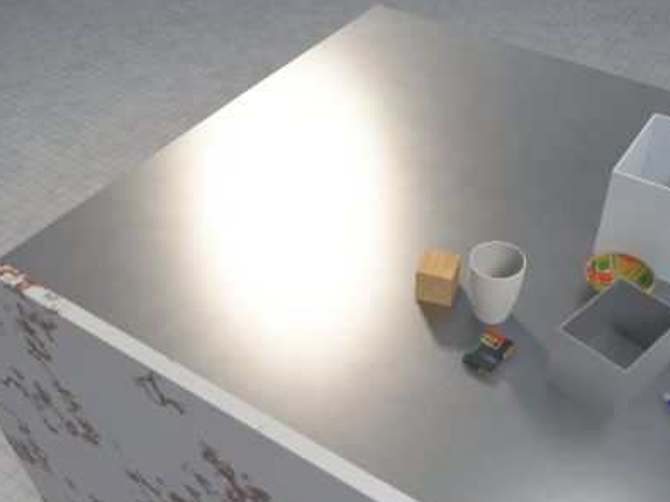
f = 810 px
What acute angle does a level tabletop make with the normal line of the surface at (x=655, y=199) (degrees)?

0

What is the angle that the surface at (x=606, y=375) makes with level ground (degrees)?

90

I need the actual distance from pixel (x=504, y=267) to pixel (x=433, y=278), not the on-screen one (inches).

4

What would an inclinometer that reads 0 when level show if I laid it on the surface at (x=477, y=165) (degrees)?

0

